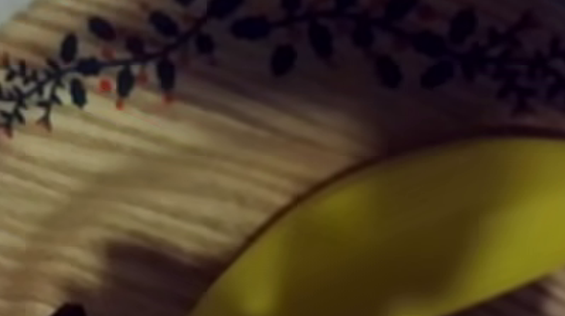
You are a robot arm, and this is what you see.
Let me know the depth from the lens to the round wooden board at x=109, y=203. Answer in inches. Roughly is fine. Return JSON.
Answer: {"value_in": 6}
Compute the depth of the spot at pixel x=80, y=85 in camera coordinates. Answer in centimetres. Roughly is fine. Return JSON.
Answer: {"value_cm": 14}
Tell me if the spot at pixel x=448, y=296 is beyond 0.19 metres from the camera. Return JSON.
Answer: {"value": false}
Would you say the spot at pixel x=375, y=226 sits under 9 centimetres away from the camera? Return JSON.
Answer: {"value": false}
